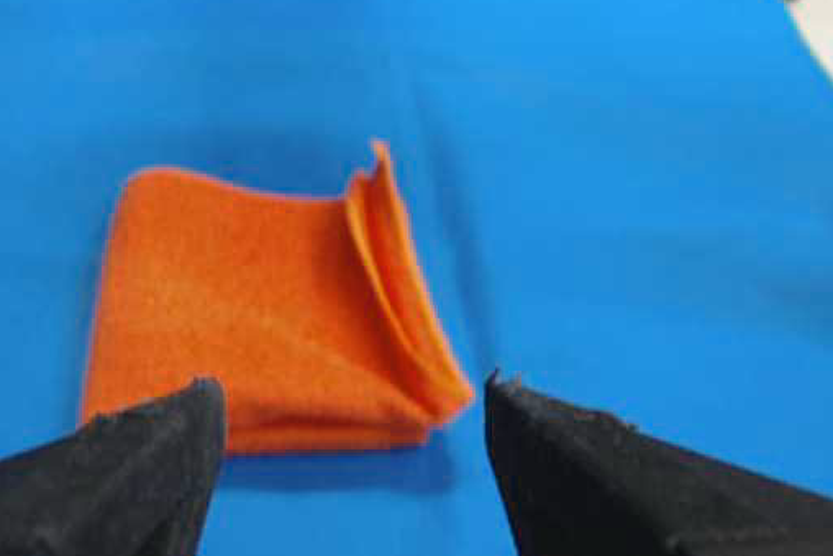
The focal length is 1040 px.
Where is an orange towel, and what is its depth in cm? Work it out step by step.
Position in the image: (258, 314)
Opposite edges: (93, 330), (427, 289)
Size in the image = sqrt((427 - 93)^2 + (330 - 289)^2) = 337 px
Actual size: about 13.6 cm
Depth = focal length * actual size / size in the image = 1040 * 13.6 / 337 = 42.0 cm
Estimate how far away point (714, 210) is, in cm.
51.6
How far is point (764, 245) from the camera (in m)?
0.501
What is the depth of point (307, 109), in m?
0.559
